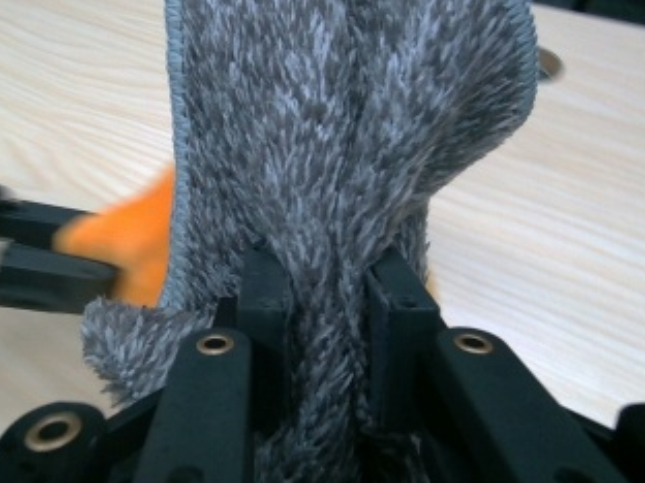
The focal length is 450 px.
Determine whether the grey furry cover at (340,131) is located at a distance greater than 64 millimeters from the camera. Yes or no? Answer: Yes
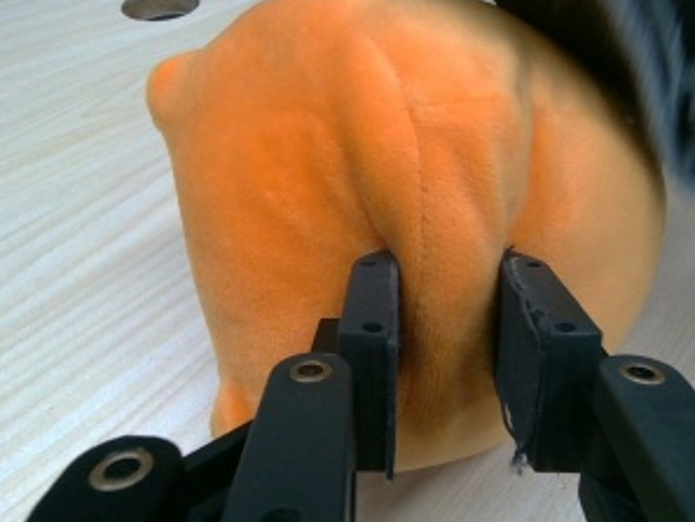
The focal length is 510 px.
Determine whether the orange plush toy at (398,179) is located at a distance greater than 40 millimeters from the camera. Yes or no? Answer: Yes
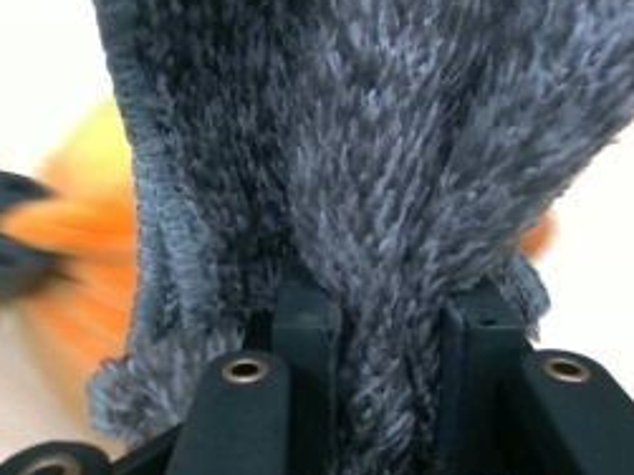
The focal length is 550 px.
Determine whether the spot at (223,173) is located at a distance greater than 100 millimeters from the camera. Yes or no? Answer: No
